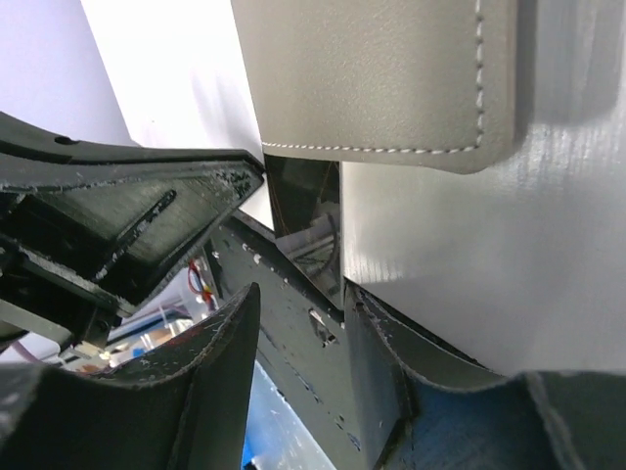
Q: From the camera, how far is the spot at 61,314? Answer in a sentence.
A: The picture puts the spot at 61,314 at a depth of 15.8 cm.
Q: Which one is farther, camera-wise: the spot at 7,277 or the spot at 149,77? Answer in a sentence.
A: Given the spot at 7,277 and the spot at 149,77, the farther one from the lens is the spot at 149,77.
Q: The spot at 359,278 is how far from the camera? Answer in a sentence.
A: The camera is separated from the spot at 359,278 by 13.0 cm.
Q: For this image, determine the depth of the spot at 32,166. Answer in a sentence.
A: The camera is separated from the spot at 32,166 by 13.9 cm.
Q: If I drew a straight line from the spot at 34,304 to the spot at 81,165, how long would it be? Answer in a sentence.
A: distance from the spot at 34,304 to the spot at 81,165 is roughly 5.9 cm
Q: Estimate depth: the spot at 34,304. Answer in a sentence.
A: The spot at 34,304 has a depth from the camera of 15.2 cm.
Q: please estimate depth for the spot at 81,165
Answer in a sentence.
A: Looking through the camera, the spot at 81,165 is about 14.6 cm away.
